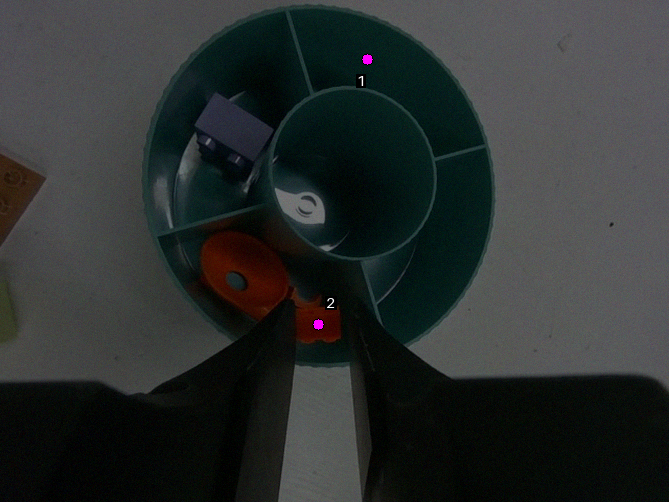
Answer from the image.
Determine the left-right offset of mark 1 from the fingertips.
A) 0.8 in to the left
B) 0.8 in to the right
B
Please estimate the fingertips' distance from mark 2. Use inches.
0.3 in
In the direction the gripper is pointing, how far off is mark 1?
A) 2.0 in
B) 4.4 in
B
